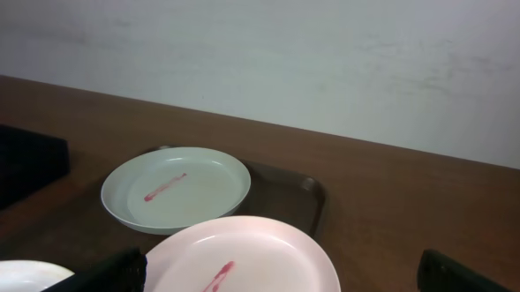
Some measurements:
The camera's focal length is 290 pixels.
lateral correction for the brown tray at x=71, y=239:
left
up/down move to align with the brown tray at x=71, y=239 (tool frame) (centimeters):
down: 14.1
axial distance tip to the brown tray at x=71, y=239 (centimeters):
17.4
